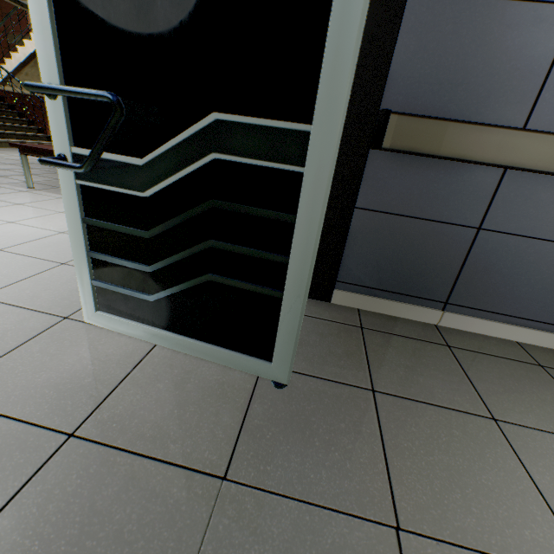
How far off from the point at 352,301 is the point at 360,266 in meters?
0.25

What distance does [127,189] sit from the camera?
3.33 feet

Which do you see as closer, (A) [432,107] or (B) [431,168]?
(A) [432,107]

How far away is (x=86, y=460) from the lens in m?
0.81

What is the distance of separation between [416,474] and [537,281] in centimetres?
144

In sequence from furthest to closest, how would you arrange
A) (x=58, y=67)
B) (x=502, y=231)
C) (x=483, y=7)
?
(x=502, y=231) → (x=483, y=7) → (x=58, y=67)

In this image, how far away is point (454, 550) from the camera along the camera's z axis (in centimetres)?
73

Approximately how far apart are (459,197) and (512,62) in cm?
61

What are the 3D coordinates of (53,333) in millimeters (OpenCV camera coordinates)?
(-1017, 258, 1259)

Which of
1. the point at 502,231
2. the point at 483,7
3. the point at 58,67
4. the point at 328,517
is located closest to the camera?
the point at 328,517

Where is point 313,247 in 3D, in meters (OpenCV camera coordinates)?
(0.12, -0.10, 0.91)

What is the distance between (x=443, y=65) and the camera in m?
1.33

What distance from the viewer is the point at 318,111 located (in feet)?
2.50

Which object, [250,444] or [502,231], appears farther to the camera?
[502,231]

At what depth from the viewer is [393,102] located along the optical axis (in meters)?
1.42

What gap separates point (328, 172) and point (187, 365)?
0.95 m

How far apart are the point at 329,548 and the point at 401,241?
1467mm

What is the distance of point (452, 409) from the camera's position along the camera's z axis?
117 centimetres

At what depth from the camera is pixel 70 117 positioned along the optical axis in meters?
0.98

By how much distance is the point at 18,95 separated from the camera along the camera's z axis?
37.7ft

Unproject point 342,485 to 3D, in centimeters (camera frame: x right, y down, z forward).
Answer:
(20, 63, 84)

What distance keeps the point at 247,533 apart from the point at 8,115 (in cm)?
1182

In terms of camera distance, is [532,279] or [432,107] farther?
[532,279]
